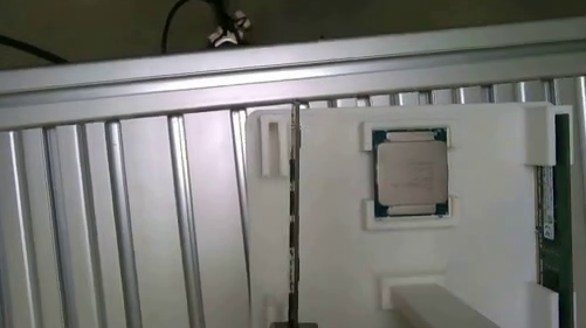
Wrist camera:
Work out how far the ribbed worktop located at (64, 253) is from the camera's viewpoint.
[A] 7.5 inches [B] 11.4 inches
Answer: B
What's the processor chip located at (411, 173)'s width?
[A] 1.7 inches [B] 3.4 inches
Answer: A
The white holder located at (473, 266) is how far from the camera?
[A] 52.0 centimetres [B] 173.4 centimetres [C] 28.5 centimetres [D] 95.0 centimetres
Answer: C
